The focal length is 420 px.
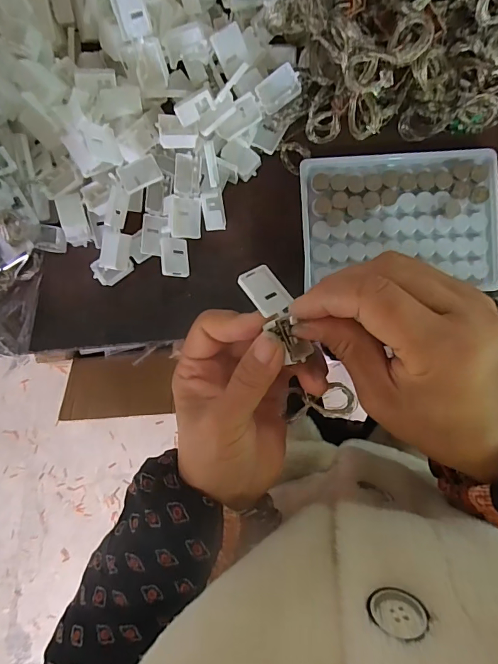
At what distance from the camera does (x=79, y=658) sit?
0.859 feet

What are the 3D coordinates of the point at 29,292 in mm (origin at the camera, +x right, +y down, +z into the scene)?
(-158, -28, 296)

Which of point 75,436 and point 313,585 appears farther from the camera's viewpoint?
point 75,436

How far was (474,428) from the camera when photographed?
185 millimetres

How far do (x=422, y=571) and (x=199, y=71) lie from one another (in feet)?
1.04

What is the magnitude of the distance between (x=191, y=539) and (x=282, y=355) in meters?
0.12

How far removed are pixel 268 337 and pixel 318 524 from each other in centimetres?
11.3

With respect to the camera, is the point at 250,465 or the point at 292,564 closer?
the point at 292,564

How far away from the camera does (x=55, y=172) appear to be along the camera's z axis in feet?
0.92

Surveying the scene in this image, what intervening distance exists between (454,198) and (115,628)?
0.35 m

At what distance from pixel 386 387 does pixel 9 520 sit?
113.9 centimetres

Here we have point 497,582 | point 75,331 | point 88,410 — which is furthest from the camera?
point 88,410

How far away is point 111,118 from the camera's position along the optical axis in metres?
0.28

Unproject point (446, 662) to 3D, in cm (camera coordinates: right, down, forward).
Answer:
(7.3, 12.2, 15.3)

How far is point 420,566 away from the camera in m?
0.19

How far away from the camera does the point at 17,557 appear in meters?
1.02

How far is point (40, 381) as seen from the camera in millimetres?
1024

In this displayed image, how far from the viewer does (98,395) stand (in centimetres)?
79.8

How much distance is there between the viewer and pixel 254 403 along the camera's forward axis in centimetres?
22.3

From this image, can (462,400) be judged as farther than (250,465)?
No

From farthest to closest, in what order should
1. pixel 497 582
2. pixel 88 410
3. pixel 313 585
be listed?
pixel 88 410
pixel 313 585
pixel 497 582

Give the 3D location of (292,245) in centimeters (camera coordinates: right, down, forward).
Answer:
(3.0, -6.1, 29.3)

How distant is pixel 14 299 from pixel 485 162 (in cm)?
34.5
